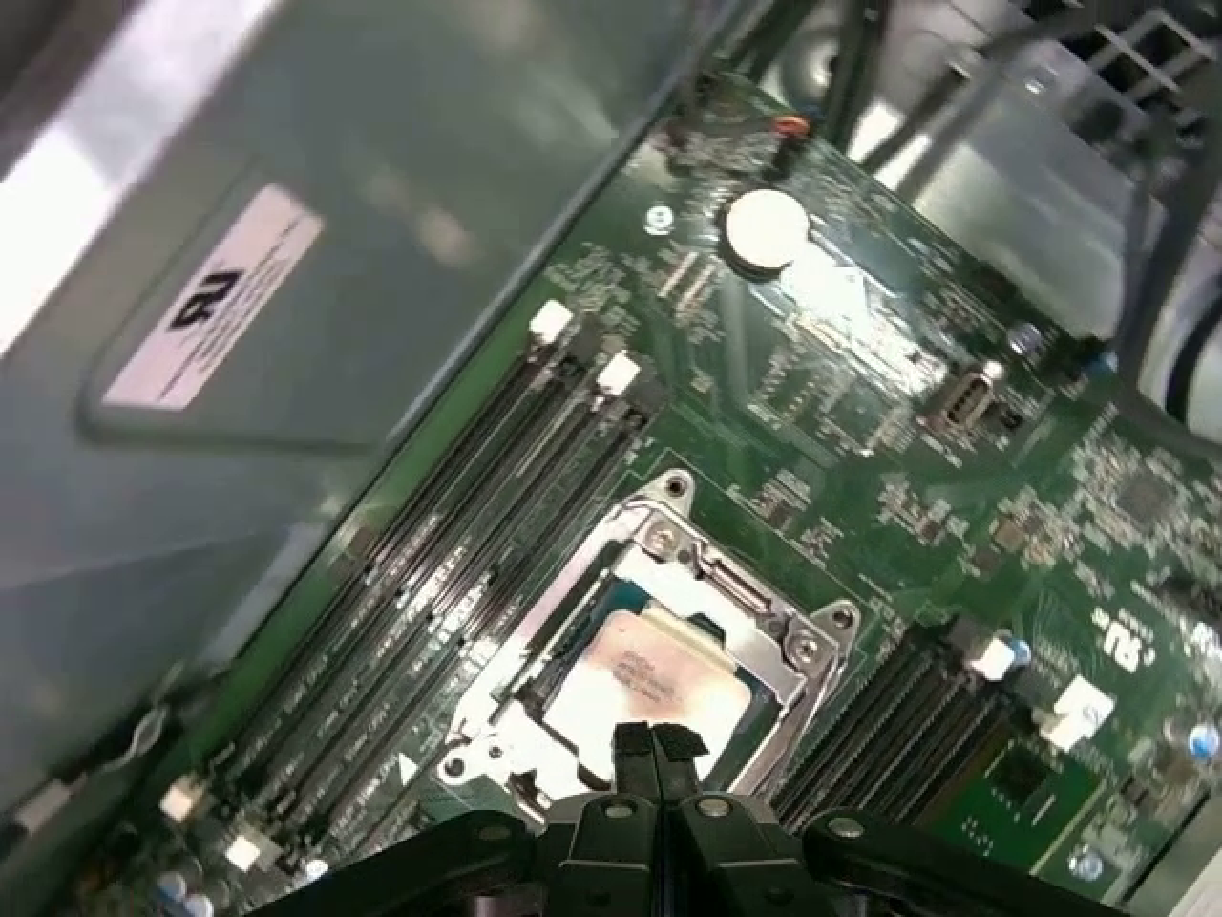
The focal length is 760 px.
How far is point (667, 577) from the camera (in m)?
0.193
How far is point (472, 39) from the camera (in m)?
0.098
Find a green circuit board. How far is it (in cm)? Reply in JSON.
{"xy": [1037, 520], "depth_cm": 19.9}
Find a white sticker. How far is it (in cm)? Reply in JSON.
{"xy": [260, 249], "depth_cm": 8.9}
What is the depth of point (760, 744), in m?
0.197
